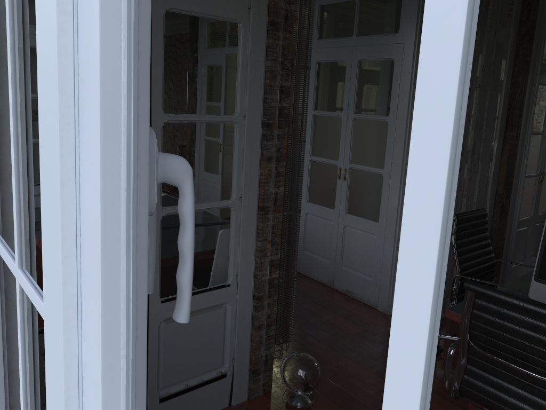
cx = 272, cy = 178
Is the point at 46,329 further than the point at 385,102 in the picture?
No

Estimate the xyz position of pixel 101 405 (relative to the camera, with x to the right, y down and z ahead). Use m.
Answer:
(-0.15, 0.20, 0.41)

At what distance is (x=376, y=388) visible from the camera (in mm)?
2892

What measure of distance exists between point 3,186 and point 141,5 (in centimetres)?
88

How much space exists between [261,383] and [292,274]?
2.17ft

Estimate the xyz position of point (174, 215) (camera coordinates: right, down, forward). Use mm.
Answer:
(-467, 175, 2240)

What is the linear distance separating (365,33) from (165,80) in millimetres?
2341

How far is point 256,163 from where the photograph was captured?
8.09 ft

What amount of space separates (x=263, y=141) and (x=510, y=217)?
2904mm

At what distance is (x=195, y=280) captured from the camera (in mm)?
2378

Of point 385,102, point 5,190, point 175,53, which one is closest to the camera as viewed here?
point 5,190

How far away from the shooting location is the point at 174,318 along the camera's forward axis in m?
0.50

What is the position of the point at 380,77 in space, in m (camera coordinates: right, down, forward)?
(0.87, -0.82, 3.84)

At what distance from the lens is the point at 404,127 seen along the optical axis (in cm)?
365

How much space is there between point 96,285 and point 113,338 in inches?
1.9

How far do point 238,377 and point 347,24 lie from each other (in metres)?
2.94

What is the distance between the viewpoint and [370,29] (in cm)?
388

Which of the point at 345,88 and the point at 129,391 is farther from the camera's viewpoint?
the point at 345,88

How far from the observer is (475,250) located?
3.24 m

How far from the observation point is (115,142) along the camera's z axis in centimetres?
38

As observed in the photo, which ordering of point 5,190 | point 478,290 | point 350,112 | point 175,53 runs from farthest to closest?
point 350,112, point 175,53, point 478,290, point 5,190

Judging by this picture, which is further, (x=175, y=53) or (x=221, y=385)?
(x=221, y=385)

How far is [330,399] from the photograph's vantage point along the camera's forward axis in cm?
276
